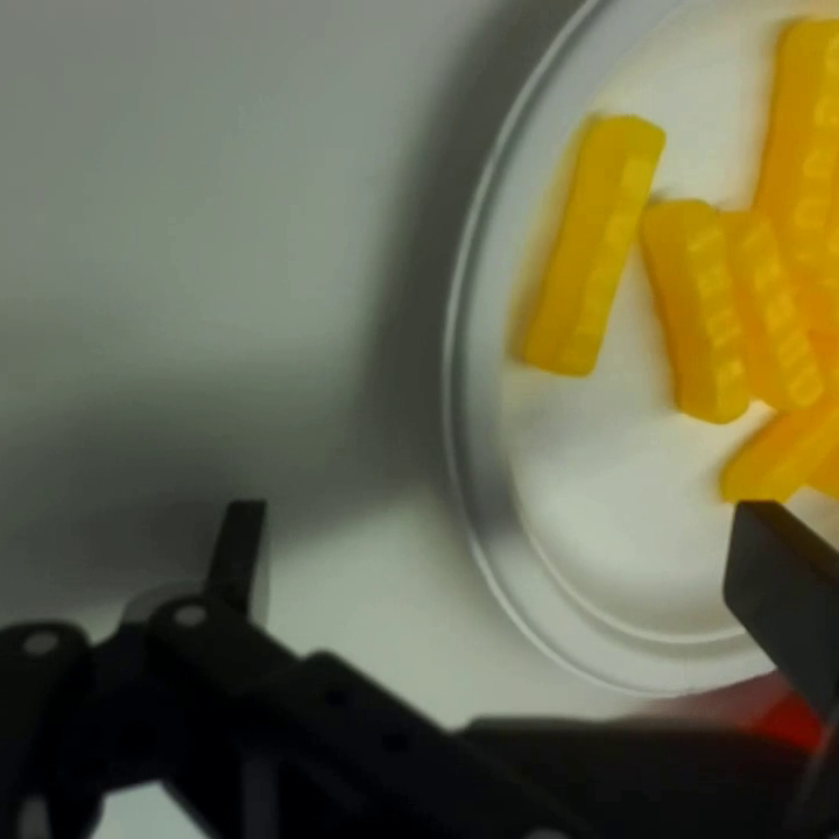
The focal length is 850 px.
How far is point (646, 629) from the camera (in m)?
0.22
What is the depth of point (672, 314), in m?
0.19
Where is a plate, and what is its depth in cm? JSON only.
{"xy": [593, 502], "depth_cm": 20.7}
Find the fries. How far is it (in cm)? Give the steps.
Location: (704, 315)
Edge pixels: (677, 200), (715, 422)
Size in pixels = sqrt((715 - 677)**2 + (422 - 200)**2) = 225 px
True size ~ 5.1 cm
Depth = focal length * true size / size in pixels = 850 * 5.1 / 225 = 19.3 cm
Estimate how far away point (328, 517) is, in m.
0.17
